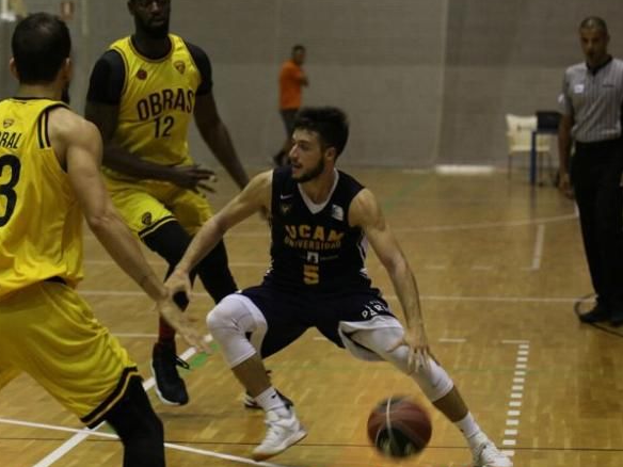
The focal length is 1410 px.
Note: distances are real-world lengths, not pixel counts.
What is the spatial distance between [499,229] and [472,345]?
6.90m

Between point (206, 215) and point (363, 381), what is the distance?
1.35 meters

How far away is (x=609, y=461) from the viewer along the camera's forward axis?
20.3 ft

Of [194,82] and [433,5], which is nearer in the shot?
[194,82]

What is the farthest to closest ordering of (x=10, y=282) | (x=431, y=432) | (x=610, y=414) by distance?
(x=610, y=414) → (x=431, y=432) → (x=10, y=282)

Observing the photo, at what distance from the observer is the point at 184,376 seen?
815 centimetres

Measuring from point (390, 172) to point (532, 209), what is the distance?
22.0 feet

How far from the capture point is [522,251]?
14.0 meters

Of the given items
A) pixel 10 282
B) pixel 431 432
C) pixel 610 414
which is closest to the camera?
pixel 10 282

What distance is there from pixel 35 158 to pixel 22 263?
326mm

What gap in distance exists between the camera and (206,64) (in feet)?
24.7

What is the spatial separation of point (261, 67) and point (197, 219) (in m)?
18.1

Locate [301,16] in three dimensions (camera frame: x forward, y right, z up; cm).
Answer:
(2499, -18, 385)

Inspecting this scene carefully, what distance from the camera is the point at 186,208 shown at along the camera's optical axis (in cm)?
746

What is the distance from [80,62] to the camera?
83.2 feet

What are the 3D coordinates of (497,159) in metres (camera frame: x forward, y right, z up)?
(24.80, 3.27, 1.30)

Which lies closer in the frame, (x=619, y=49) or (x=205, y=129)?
(x=205, y=129)

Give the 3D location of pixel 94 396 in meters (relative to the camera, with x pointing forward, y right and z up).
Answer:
(4.37, -0.67, -0.50)

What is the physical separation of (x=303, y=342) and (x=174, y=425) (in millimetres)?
2494

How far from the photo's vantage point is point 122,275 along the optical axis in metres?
12.6

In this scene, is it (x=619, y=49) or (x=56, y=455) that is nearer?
(x=56, y=455)

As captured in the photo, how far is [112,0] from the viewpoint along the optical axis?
25.3m

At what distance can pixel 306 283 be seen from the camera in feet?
20.0
